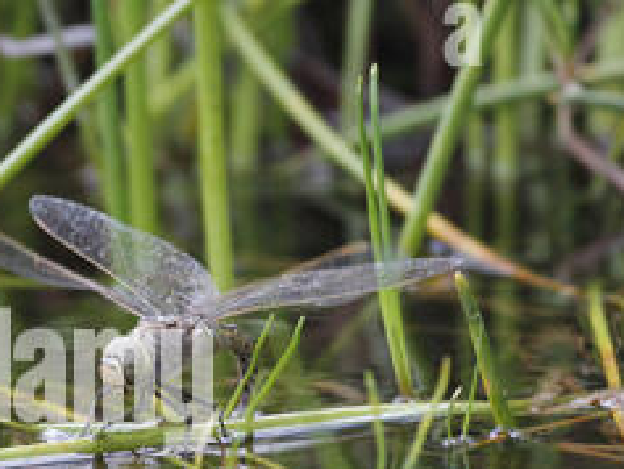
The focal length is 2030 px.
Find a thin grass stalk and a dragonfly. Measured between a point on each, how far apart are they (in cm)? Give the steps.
Thin grass stalk: pixel (385, 248), depth ~ 35.0 cm
Dragonfly: pixel (172, 280), depth ~ 38.0 cm
Difference in the image plane ~ 3.5 cm
Depth difference = 38.0 - 35.0 = 3.0 cm
Distance = sqrt(difference in the image plane**2 + depth difference**2) = sqrt(3.5**2 + 3.0**2) = 4.6 cm
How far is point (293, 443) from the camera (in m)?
0.358
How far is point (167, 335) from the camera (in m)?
0.364
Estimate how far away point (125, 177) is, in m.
0.427
